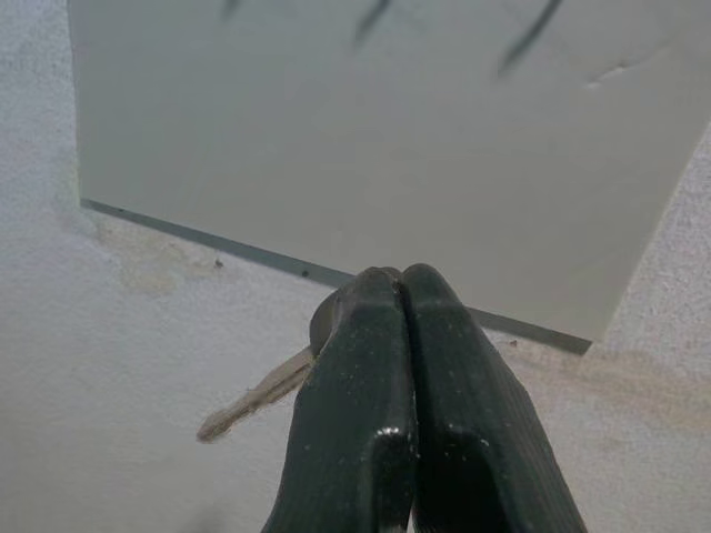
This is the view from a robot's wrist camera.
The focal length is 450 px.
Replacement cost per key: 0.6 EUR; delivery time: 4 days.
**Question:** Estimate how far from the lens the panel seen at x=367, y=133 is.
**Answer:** 20.1 centimeters.

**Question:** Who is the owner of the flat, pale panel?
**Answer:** The owner of the panel cannot be determined from the photo.

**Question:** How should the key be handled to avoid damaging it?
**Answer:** The key should be held firmly by its head, without applying any bending force to its thin blade.

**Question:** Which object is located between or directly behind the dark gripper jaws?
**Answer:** A key is located at the dark gripper jaws, with its blade protruding to the left.

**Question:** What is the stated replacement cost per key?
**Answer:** The stated replacement cost is 0.6 EUR per key.

